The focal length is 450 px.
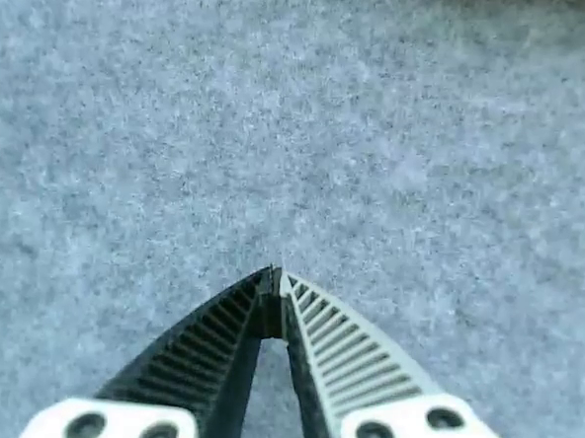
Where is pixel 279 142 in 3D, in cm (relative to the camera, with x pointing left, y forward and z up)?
(0.4, 13.5, 2.3)

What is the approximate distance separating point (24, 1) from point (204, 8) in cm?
6.0

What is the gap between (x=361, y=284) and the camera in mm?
132

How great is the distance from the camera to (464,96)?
0.434ft

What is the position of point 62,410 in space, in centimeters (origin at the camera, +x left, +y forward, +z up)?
(3.7, 7.4, -3.1)

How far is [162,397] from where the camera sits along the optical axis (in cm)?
8.2

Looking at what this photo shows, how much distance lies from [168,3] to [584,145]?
0.436 feet

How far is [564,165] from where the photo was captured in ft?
0.424

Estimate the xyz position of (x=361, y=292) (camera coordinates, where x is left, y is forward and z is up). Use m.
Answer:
(-0.020, 0.132, -0.022)

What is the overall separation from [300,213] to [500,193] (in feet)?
0.192

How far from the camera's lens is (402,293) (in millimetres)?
131

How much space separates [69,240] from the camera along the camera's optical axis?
0.138 metres

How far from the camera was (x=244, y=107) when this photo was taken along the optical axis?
13.7cm

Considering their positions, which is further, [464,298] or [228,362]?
[464,298]

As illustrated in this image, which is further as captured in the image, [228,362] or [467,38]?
[467,38]

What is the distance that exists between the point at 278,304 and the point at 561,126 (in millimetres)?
97

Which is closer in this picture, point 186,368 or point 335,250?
point 186,368

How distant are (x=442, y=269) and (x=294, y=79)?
72 millimetres

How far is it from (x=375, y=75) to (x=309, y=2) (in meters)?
0.031

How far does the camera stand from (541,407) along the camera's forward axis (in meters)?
0.126

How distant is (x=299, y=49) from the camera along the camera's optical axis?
0.136 metres
